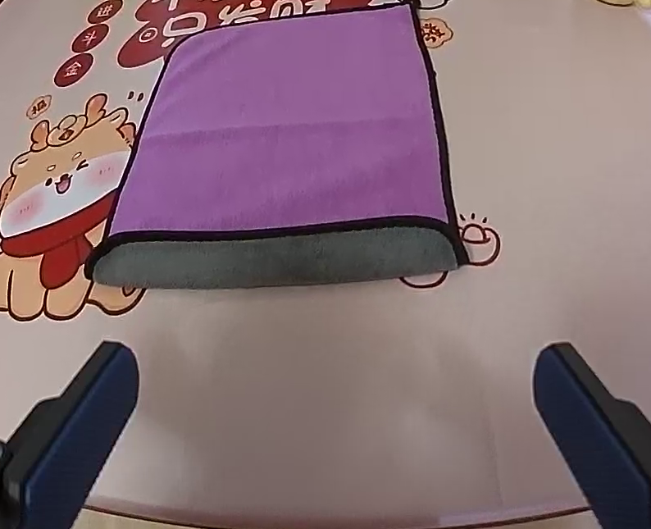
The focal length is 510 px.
Need to know how much deeper the spot at pixel x=497, y=6 is than the spot at pixel x=443, y=149.

It's 10.3 centimetres deeper.

I'd like to know how much farther the spot at pixel x=533, y=185 is than the spot at pixel x=181, y=399 from where the camera is.

Approximately 5.2 centimetres.

the camera and the spot at pixel x=137, y=490 less than 52 centimetres apart?

yes

Camera distance of the spot at pixel x=640, y=43?

46.8 centimetres.

what is distance between the spot at pixel x=443, y=149 and the spot at pixel x=137, y=490

Close to 36.4 centimetres.

What's the range from the camera to the spot at pixel x=254, y=436?

Its depth is about 32.4 centimetres.

Work out how far the spot at pixel x=533, y=185 is from the spot at pixel x=254, y=436.

Looks like 29.4 centimetres.

How much distance lies between the spot at pixel x=497, y=6 and the spot at pixel x=181, y=399, point to point?

approx 53.9 centimetres

